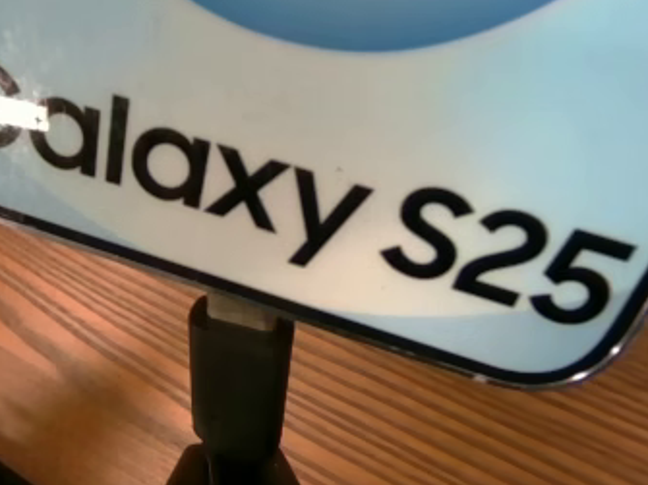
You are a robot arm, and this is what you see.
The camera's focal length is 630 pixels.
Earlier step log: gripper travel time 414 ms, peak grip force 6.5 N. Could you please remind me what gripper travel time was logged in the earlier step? It was 414 ms.
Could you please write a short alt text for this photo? A tilted phone showing "Galaxy S25" on its screen, with a black cable plugged into its lower edge, above a wood-grain surface.
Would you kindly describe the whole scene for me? A close-up shows the lower part of a phone-like device, tilted in the frame, with large black lettering on a pale blue and cream display. A black connector is plugged into its bottom edge. Behind it is a brown surface with streaky wood grain.
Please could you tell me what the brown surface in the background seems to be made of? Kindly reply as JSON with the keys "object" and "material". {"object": "brown background surface", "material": "wood or wood-look laminate"}
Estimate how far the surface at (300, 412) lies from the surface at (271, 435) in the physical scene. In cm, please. Around 25.6 centimetres.
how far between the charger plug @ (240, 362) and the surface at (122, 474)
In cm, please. Around 34.6 centimetres.
